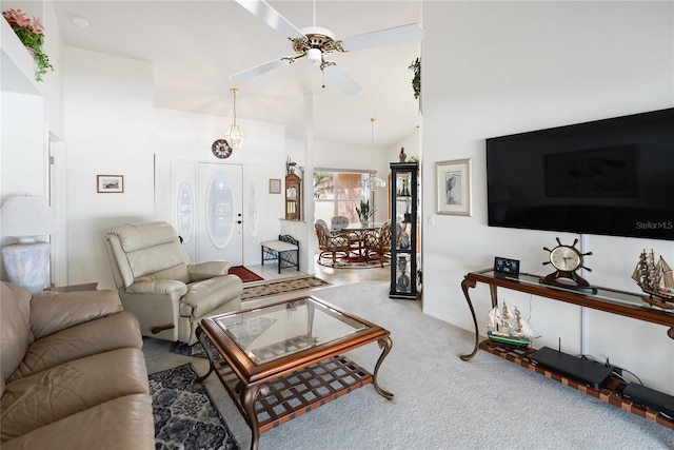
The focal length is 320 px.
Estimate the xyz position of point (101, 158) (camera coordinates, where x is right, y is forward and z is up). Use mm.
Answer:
(-2872, 3875, 810)

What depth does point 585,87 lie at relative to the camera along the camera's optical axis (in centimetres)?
227

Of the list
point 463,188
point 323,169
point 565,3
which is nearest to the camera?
point 565,3

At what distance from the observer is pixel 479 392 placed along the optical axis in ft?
7.06

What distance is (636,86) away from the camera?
204 centimetres

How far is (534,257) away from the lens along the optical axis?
262cm

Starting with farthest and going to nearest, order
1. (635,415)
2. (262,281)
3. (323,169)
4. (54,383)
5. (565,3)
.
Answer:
(323,169) → (262,281) → (565,3) → (635,415) → (54,383)

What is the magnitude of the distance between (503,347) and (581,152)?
4.98ft

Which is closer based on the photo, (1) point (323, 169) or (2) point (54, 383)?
(2) point (54, 383)

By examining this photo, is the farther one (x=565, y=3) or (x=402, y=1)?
(x=402, y=1)

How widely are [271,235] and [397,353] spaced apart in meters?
4.45

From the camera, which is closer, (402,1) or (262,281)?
(402,1)

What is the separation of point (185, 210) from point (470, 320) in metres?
4.99

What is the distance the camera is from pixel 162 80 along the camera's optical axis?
4551mm

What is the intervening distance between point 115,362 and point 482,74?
3.48 meters

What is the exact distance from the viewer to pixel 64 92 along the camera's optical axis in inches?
144

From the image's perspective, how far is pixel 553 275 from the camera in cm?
223

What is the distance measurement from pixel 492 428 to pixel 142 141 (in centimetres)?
469

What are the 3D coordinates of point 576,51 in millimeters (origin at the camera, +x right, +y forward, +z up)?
(1737, 2303, 1260)

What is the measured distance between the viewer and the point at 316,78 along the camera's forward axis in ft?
15.5

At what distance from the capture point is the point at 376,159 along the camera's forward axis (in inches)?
352

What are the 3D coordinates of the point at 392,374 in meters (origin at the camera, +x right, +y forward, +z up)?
(0.41, 2.38, -1.12)

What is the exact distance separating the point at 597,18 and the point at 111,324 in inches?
150
